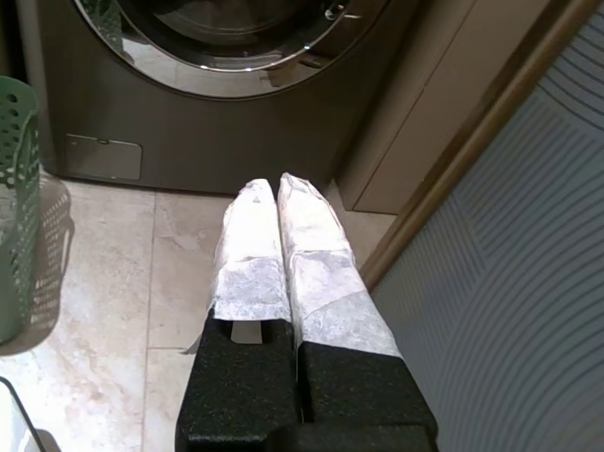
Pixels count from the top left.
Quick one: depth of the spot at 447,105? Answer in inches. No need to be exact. 39 in
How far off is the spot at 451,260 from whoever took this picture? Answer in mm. 681 mm
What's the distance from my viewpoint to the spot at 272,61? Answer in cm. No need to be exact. 86 cm
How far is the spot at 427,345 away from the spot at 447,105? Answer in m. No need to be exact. 0.52 m
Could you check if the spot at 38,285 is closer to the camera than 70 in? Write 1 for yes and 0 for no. 1
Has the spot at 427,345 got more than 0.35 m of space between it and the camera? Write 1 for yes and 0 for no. 1
